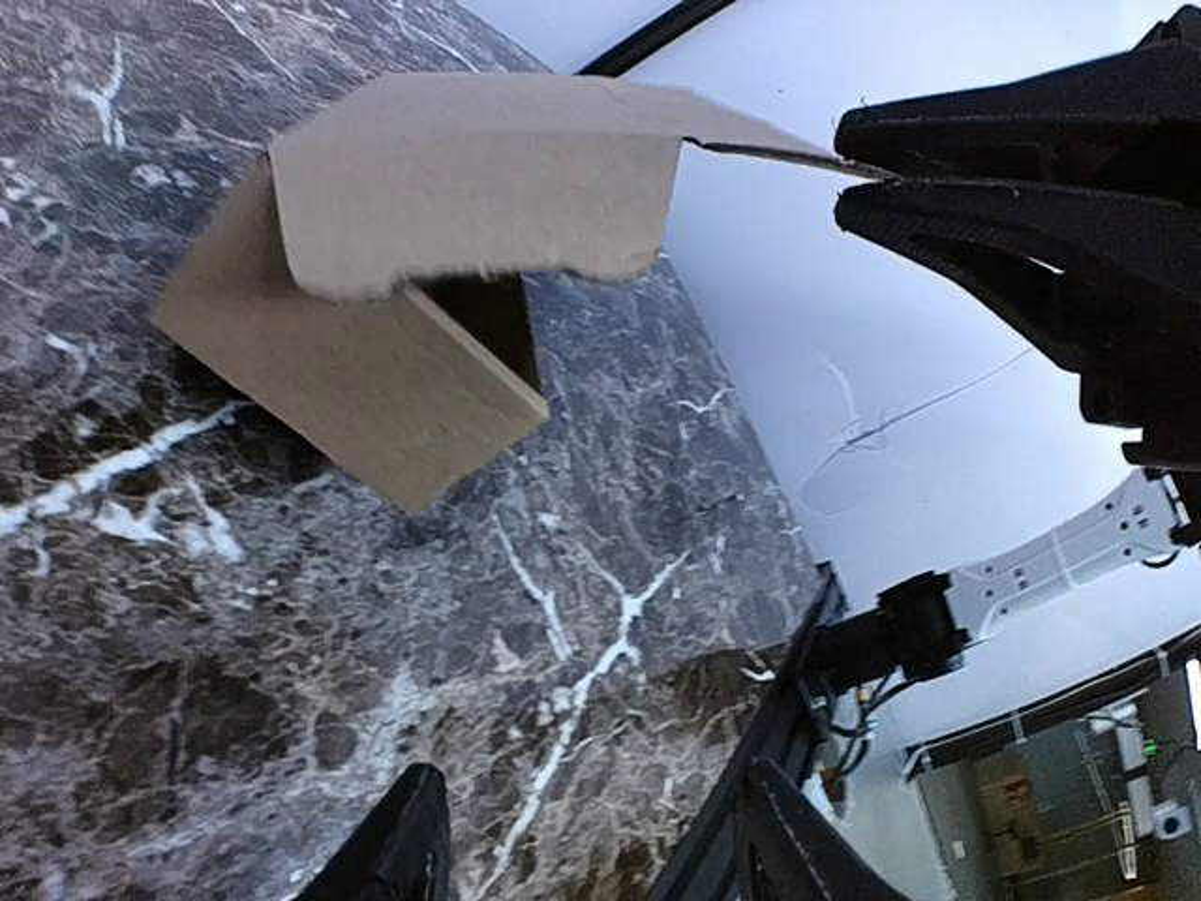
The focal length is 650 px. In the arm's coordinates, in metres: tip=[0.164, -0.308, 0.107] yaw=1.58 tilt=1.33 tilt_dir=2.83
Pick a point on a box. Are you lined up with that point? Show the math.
Box: at (432, 246)
Going straight down, the gripper lands at: (292, 824)
Offset right in the image ≈ -0.058 m (measured in the arm's xy plane; from this camera angle, the point appears right of the landing spot)
Offset up in the image ≈ 0.076 m
Image right, in the arm's axes = (cos(yaw), sin(yaw)) = (cos(1.58), sin(1.58)) = (-0.009, 1.000)
Image up, in the arm's axes = (-sin(yaw), cos(yaw)) = (-1.000, -0.009)
Move = offset right * image right + offset up * image up = -0.058 * (-0.009, 1.000) + 0.076 * (-1.000, -0.009) = (-0.075, -0.059) m
Target = tip + move = (0.164, -0.308) + (-0.075, -0.059) = (0.089, -0.367) m
Distance to move = sqrt((-0.075)^2 + (-0.059)^2) = 0.095 m
Lined up (within 0.02 m)? 0.095 >= 0.02, so no
